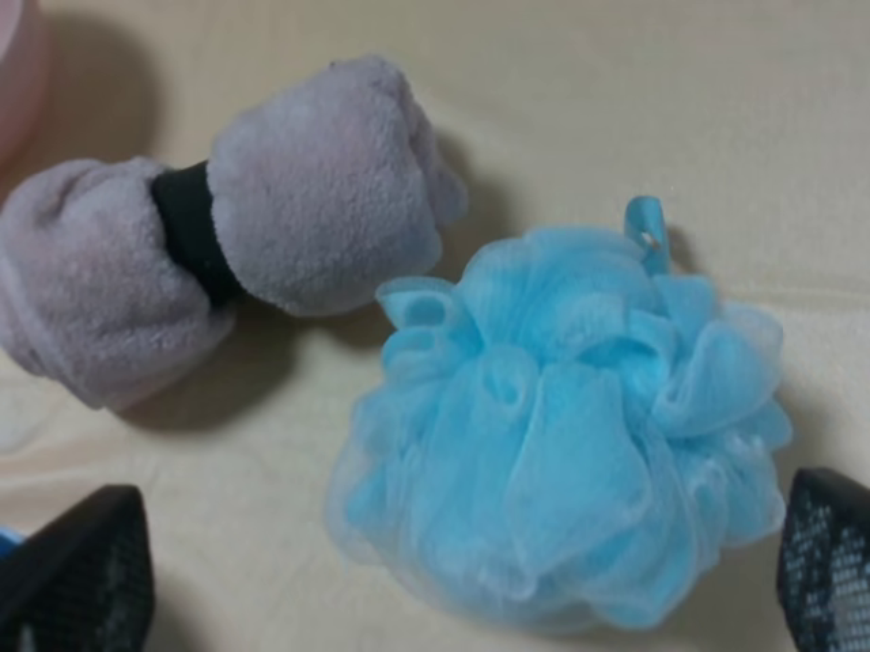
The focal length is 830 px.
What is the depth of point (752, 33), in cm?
40.6
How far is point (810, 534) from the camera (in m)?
0.107
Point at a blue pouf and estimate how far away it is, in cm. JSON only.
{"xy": [571, 435], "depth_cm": 22.1}
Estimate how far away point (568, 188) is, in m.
0.385
